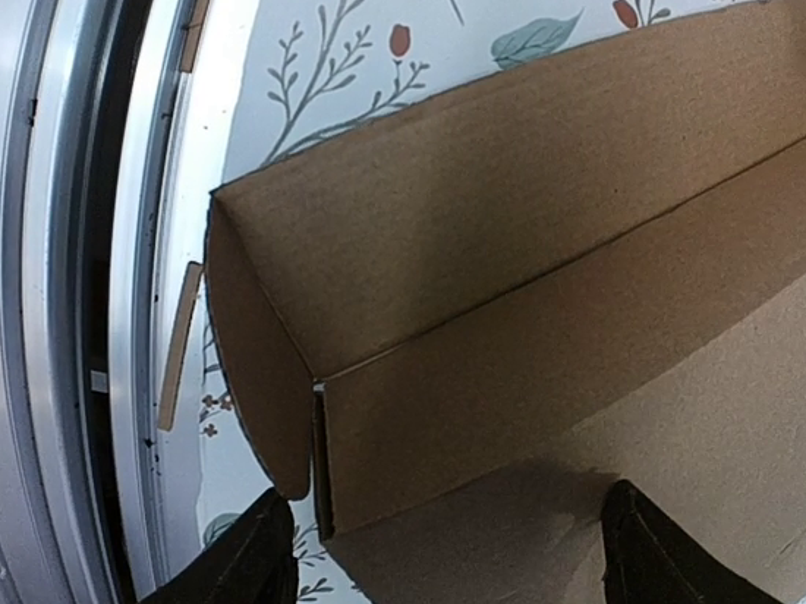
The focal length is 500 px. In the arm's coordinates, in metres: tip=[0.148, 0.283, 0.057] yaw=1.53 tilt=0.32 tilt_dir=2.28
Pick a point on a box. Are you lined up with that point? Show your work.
Box: pixel (613, 258)
Spot straight below the gripper: (447, 513)
Gap right in the image: about 0.056 m
Gap up in the image: about 0.041 m
Image right, in the arm's axes = (cos(yaw), sin(yaw)) = (cos(1.53), sin(1.53)) = (0.041, 0.999)
Image up, in the arm's axes = (-sin(yaw), cos(yaw)) = (-0.999, 0.041)
Move = gap right * image right + gap up * image up = 0.056 * (0.041, 0.999) + 0.041 * (-0.999, 0.041) = (-0.039, 0.058) m
New position = tip + move = (0.148, 0.283) + (-0.039, 0.058) = (0.109, 0.341) m
Distance to move = sqrt((-0.039)^2 + 0.058^2) = 0.070 m
Lined up (within 0.02 m)? 0.070 >= 0.02, so no
